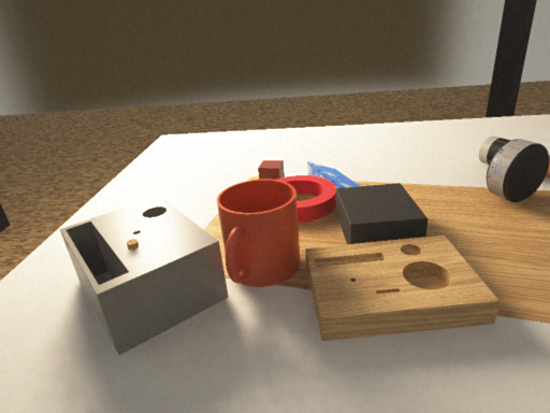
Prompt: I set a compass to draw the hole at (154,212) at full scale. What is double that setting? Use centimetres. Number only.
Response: 2.9

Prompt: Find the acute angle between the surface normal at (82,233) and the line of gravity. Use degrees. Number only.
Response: 90

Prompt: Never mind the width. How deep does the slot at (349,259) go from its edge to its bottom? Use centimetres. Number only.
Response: 0.5

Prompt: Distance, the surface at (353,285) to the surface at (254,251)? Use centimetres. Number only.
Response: 10.8

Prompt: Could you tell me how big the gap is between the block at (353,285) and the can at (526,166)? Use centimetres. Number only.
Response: 15.2

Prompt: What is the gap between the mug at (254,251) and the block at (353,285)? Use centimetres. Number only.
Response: 0.8

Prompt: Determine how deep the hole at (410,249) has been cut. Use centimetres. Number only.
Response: 0.6

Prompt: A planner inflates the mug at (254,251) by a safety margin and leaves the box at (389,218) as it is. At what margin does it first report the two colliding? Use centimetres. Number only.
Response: 6.2

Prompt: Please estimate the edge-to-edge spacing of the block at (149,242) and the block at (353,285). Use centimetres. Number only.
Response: 9.0

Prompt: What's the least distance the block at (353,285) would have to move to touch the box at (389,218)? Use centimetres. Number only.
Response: 1.7

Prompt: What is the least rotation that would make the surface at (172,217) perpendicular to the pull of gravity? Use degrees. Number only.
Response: 1

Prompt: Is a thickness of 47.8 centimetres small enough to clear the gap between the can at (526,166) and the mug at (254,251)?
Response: no

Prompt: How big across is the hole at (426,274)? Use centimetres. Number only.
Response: 4.5

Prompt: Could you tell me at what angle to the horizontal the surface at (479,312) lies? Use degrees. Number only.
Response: 90

